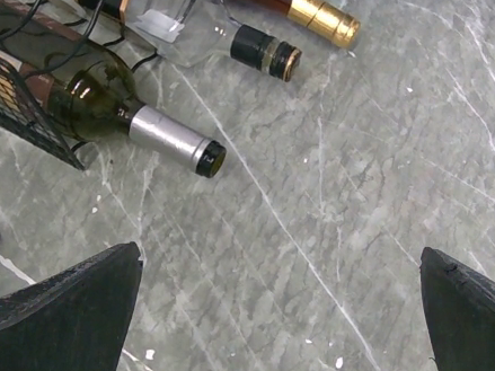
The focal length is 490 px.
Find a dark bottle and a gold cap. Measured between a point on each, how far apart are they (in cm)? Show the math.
Dark bottle: at (86, 95), depth ≈ 34.9 cm
Gold cap: at (315, 14), depth ≈ 43.5 cm
Offset in the image plane ≈ 19.1 cm
Depth offset = 43.5 − 34.9 = 8.6 cm
Total distance = √(offset in the image plane² + depth offset²) = √(19.1² + 8.6²) = 20.9 cm
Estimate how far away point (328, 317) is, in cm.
38.7
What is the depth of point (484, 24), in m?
0.526
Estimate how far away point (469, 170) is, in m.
0.457
